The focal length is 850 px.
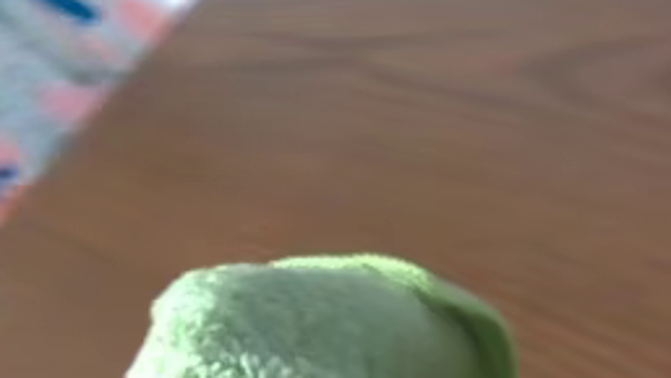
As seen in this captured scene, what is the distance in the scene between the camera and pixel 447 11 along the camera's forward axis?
28.88 inches

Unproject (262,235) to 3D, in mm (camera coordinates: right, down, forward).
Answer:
(-58, 36, 655)

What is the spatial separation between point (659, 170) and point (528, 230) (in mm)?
78

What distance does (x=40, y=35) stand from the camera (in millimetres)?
1158

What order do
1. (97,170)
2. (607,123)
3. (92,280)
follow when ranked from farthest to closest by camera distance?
(97,170) → (92,280) → (607,123)

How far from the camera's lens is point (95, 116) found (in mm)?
952

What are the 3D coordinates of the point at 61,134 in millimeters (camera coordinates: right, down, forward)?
(-404, -81, 1203)

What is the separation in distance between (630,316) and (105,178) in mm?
538

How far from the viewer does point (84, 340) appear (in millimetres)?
676

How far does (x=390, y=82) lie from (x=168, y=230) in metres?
0.22

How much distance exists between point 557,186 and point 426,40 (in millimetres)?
220

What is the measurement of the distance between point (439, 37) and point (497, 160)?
16.4 cm

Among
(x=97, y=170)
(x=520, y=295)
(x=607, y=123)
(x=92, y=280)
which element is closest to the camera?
(x=520, y=295)

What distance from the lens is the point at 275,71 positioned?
0.81m

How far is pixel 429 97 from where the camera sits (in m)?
0.67

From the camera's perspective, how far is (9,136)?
1.16 metres

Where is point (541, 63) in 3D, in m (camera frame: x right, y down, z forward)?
(0.141, -0.088, 0.633)

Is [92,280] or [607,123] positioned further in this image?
[92,280]

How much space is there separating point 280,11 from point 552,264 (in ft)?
1.57

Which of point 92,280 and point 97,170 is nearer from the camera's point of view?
point 92,280

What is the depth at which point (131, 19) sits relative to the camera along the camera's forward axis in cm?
123.5

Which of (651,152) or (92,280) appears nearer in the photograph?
(651,152)

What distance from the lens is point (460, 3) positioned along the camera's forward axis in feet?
2.41
